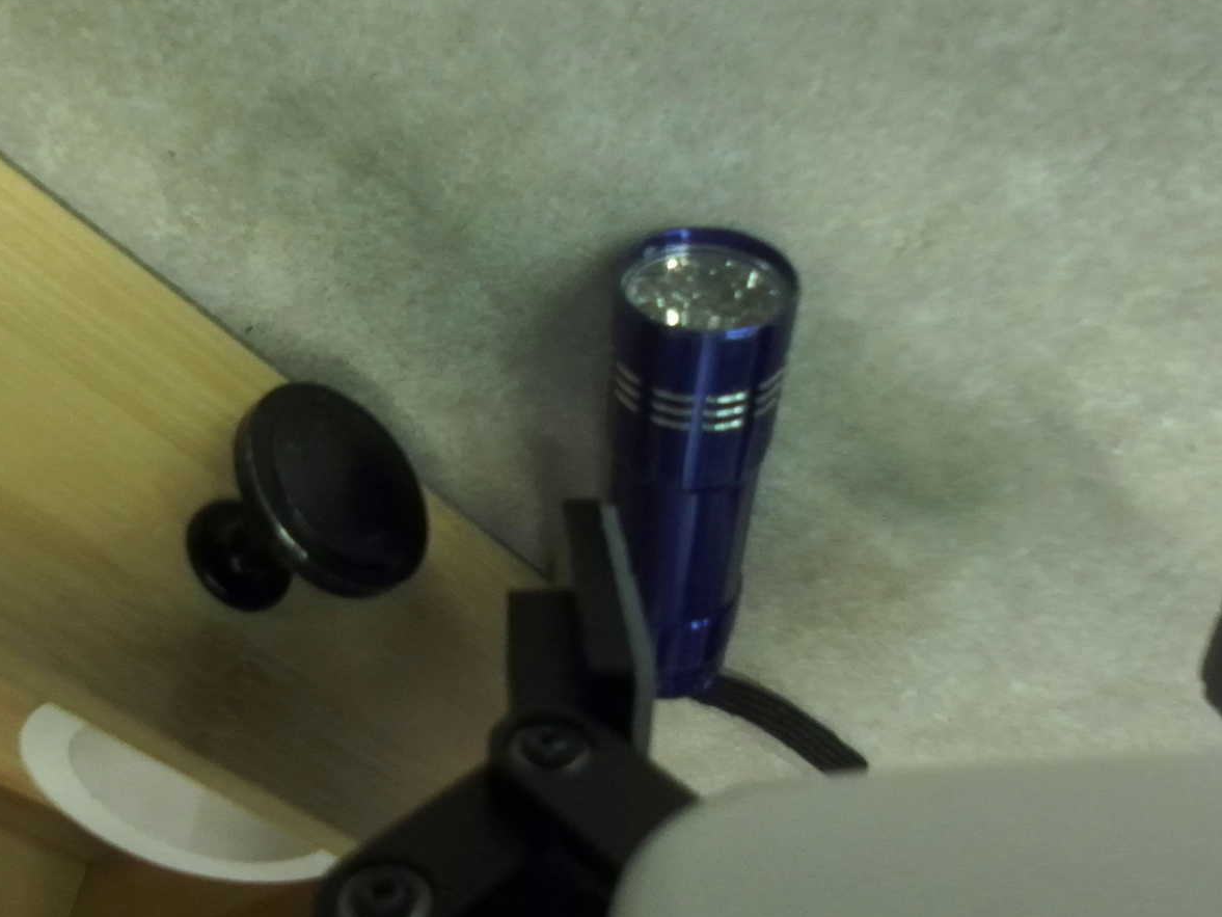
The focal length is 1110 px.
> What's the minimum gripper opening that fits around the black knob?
roughly 3.0 cm
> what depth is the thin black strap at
roughly 23.9 cm
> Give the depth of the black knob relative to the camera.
roughly 13.8 cm
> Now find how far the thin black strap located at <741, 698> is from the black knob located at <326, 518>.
roughly 13.3 cm
